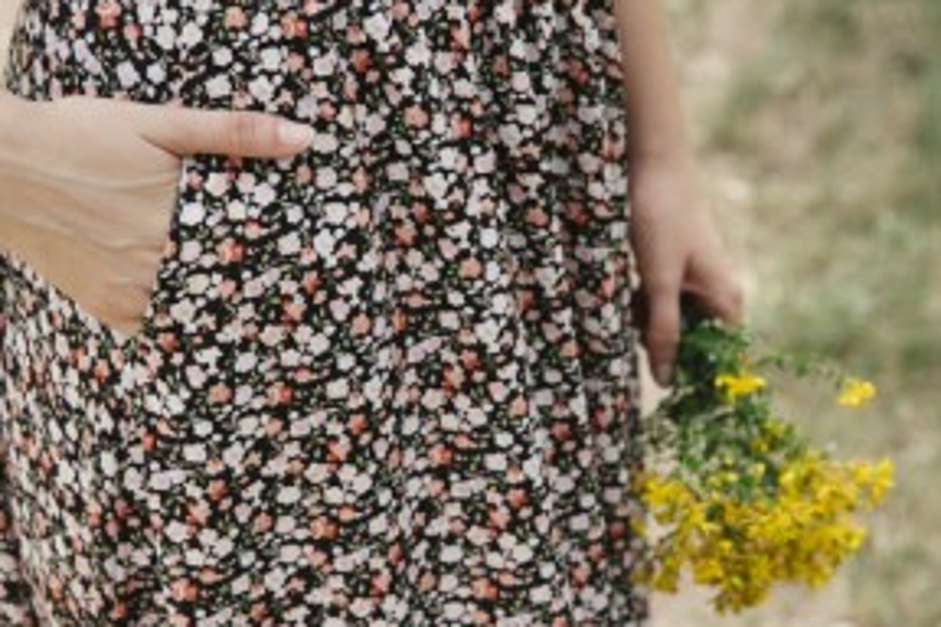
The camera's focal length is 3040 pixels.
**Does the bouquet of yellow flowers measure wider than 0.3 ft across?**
yes

